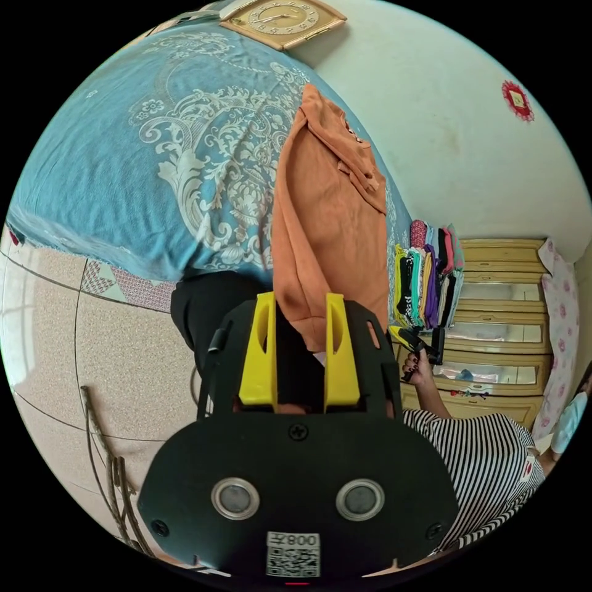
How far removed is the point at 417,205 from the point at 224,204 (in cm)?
199.1

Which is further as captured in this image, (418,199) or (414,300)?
(418,199)

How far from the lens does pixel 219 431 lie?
4.5cm

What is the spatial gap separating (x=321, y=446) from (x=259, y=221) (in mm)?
331

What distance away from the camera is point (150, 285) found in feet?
2.232

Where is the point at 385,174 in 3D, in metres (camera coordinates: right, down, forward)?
(0.668, -0.969, 1.015)

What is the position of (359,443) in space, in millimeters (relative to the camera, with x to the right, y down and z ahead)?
(20, 47, 43)

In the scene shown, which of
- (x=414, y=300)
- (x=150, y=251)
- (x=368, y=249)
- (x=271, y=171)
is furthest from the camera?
(x=414, y=300)

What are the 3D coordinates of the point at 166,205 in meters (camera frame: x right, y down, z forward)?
(-0.198, -0.144, 0.189)

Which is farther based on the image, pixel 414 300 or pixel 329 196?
pixel 414 300

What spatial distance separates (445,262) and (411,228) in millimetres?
510

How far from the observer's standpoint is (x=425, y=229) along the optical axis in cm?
140.6

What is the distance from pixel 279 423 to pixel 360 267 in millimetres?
608

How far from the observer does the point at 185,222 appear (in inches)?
8.52

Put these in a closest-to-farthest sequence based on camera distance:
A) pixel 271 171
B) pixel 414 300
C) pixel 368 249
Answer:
pixel 271 171, pixel 368 249, pixel 414 300

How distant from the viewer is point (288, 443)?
1.73 inches

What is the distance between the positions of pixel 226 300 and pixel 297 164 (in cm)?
40.1

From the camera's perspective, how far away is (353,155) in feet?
1.538

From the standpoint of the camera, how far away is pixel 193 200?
8.60 inches

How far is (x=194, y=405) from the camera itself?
815mm

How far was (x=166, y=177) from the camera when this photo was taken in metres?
0.179

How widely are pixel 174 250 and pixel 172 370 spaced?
84.8 centimetres

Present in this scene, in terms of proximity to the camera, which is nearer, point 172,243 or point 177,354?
point 172,243
